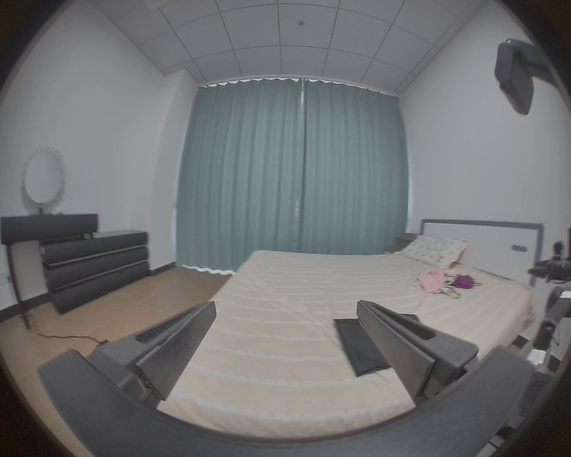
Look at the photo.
far object the spot at pixel (307, 252) vs the spot at pixel (254, 321):
spot at pixel (307, 252)
camera-to-spot at pixel (388, 267) distance (cm):
112
the spot at pixel (235, 150) distance to camera (cm):
186
the spot at pixel (418, 257) z distance from camera (cm):
126
the spot at pixel (308, 103) depth from viewpoint (cm):
179
